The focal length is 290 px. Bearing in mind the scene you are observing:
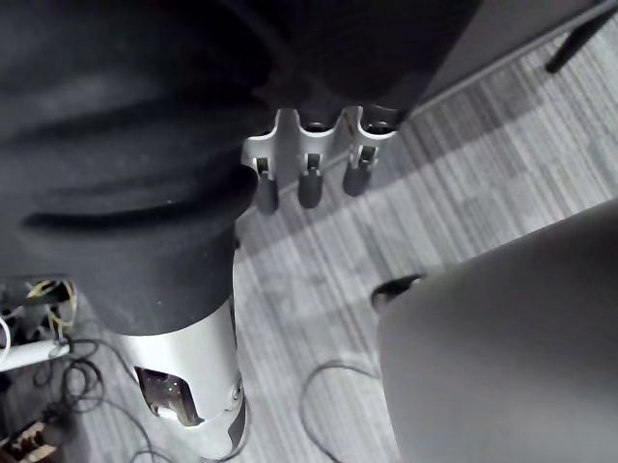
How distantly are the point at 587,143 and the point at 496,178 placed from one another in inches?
5.59

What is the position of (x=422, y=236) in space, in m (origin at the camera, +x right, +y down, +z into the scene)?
(0.233, -0.008, 0.561)

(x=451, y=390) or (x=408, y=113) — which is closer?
(x=408, y=113)

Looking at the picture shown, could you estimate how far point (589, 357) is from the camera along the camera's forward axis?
10.3 cm

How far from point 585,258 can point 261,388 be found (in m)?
0.680

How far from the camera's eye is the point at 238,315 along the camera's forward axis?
2.295 ft

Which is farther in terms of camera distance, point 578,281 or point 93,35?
point 578,281

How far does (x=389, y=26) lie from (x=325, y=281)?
0.579 m

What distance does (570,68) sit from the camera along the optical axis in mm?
485

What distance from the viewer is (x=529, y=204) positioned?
502 millimetres

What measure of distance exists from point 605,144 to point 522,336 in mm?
566

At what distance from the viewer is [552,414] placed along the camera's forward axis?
10.7cm

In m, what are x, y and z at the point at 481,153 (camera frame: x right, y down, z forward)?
(0.326, -0.158, 0.529)

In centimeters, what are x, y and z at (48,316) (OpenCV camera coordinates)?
(-74.0, 22.3, 84.7)

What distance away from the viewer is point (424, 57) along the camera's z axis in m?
0.075

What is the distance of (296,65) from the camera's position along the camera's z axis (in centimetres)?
6.3

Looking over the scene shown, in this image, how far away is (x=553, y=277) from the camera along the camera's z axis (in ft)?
0.417

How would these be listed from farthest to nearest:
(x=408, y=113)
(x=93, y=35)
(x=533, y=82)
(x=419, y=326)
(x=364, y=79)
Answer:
(x=533, y=82) → (x=419, y=326) → (x=408, y=113) → (x=364, y=79) → (x=93, y=35)

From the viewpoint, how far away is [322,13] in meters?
0.054

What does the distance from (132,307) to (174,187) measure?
29 millimetres

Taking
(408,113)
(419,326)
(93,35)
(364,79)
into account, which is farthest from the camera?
(419,326)

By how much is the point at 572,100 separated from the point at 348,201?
16.09 inches

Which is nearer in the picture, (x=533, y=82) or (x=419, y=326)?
(x=419, y=326)
